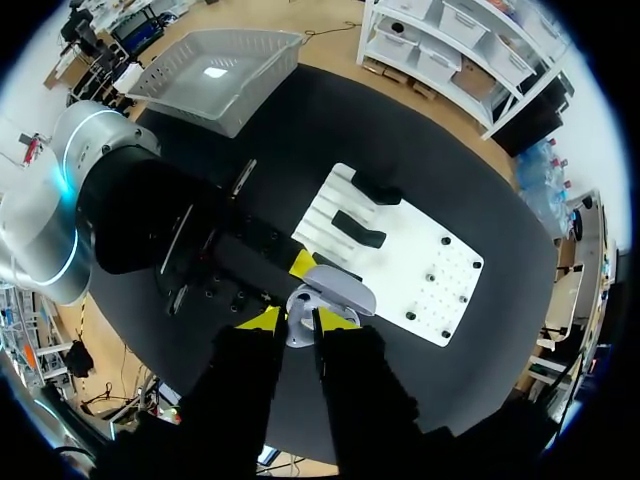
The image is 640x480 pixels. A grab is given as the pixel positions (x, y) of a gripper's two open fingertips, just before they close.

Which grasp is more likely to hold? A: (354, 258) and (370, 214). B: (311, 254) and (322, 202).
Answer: A

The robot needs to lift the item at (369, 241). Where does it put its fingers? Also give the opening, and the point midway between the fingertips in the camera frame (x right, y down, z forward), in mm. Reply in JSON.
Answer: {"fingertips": [[347, 246], [362, 218]], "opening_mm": 42, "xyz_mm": [60, -1, 265]}

